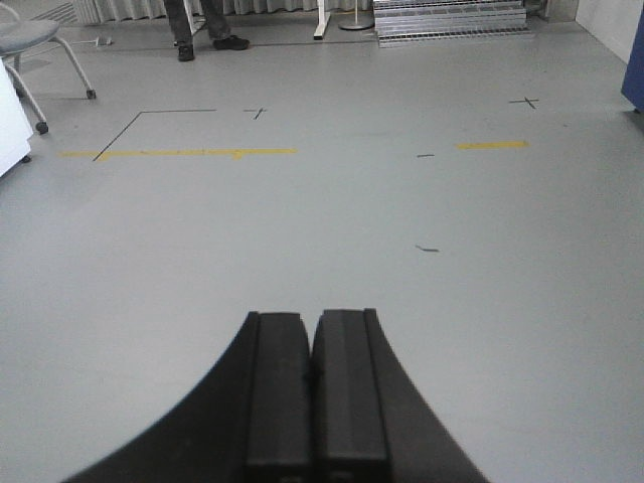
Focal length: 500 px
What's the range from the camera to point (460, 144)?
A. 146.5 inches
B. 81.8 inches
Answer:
B. 81.8 inches
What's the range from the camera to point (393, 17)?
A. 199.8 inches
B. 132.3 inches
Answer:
B. 132.3 inches
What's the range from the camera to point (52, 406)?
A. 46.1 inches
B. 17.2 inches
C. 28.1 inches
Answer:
A. 46.1 inches
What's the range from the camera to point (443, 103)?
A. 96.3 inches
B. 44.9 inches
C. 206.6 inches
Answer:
A. 96.3 inches
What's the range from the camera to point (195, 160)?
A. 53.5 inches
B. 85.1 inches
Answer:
B. 85.1 inches
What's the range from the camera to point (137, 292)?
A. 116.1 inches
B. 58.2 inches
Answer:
B. 58.2 inches
